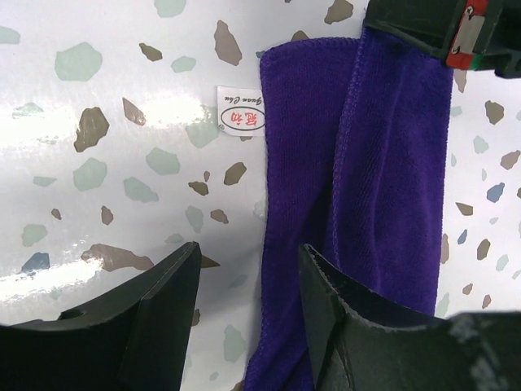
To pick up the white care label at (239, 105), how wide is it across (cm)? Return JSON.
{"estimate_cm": 2.3}
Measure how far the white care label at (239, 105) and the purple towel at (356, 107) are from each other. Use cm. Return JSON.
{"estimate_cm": 5.8}
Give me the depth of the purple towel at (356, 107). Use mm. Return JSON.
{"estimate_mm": 155}
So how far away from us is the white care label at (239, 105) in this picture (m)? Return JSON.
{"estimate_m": 0.159}
